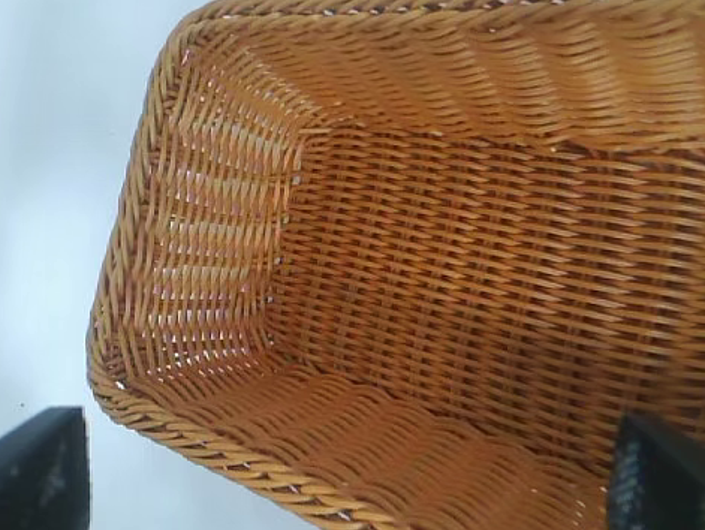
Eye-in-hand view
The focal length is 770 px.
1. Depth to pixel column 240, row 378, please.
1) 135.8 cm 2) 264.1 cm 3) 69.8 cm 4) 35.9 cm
4
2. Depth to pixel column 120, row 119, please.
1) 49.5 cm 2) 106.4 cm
1
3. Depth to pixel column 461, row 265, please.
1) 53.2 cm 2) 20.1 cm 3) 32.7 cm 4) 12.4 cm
3
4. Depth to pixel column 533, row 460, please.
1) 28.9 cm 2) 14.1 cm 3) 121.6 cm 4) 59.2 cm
1
